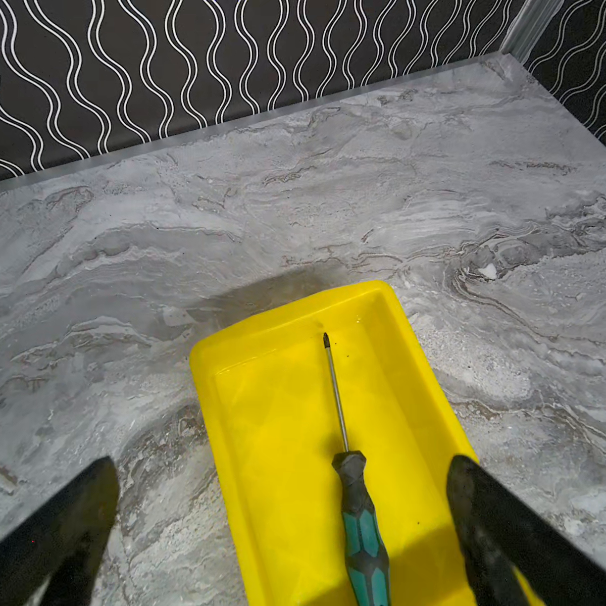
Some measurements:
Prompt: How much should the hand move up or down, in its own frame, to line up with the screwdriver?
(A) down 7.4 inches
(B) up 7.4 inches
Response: A

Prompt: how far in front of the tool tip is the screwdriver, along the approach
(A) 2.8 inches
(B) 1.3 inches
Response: A

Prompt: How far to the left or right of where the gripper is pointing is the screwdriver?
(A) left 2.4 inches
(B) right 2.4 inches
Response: B

